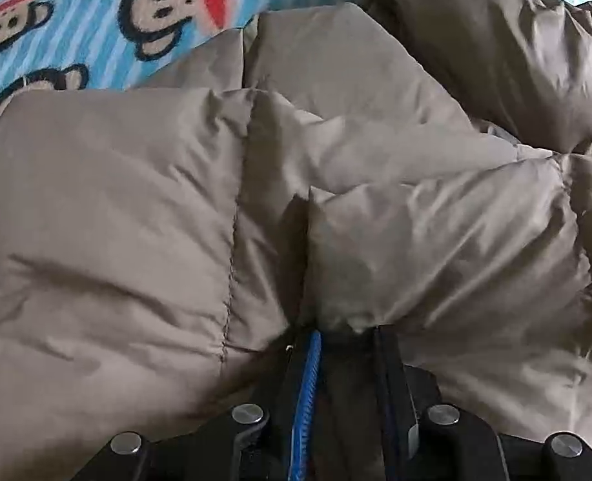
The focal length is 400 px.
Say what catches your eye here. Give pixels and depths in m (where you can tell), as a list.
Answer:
- big beige quilted puffer jacket (472, 234): 0.104 m
- blue monkey-print blanket (20, 8)

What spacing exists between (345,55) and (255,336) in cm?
10.5

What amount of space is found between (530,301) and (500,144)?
0.188ft

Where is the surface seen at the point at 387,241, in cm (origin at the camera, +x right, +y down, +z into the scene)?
(2.4, 0.0, 10.3)

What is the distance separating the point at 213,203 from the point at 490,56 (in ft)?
0.396

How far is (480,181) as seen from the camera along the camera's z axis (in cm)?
11.0

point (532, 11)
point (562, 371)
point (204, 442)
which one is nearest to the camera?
point (204, 442)

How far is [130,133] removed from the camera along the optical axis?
11.0 centimetres

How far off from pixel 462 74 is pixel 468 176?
6.2 centimetres

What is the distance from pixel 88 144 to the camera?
0.350 feet

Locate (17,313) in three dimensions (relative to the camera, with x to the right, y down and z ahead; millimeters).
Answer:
(-82, 21, 94)

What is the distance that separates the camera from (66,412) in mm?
90

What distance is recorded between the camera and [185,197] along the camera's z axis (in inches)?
4.29

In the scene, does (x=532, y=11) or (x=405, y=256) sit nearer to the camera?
(x=405, y=256)

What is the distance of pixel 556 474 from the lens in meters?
0.052

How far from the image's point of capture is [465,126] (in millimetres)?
137

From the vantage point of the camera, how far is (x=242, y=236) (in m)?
0.108
